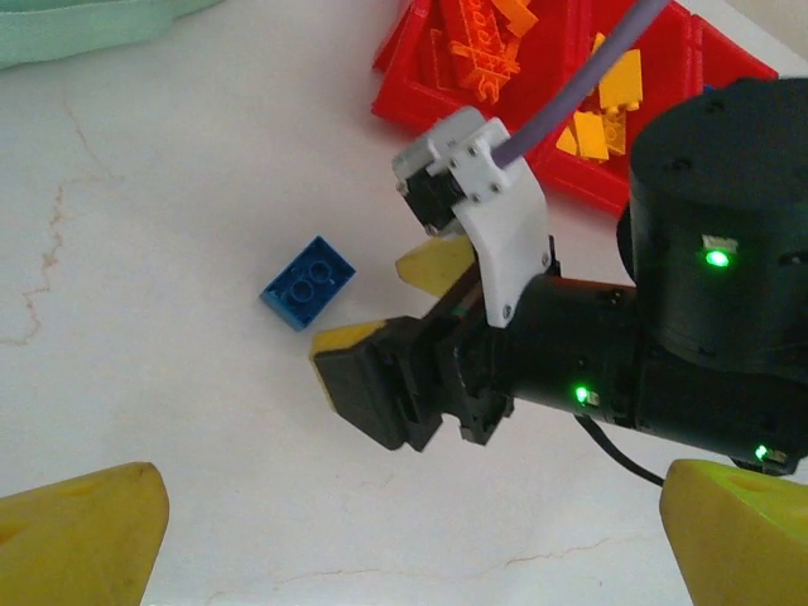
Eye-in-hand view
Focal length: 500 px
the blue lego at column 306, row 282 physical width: 0.031m.
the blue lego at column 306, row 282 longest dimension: 0.051m.
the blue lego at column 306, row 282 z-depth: 0.287m.
